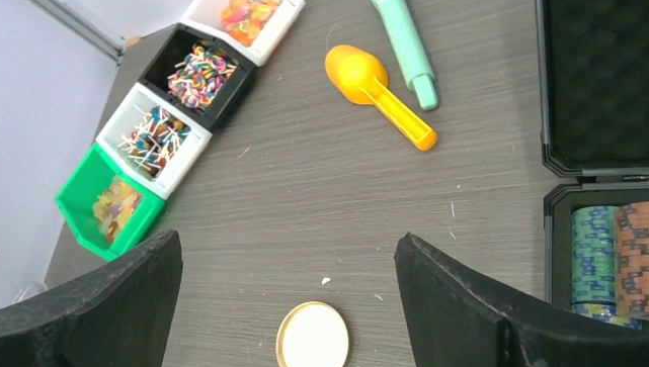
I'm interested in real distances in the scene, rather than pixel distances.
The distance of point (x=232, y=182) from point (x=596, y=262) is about 0.442 metres.
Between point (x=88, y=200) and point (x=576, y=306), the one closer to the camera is point (x=576, y=306).
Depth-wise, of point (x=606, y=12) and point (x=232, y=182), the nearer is point (x=606, y=12).
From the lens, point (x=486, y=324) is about 0.080 metres away.
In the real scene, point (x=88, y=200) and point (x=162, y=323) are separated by 0.689 metres, point to point.
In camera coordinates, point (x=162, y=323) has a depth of 0.125 metres.
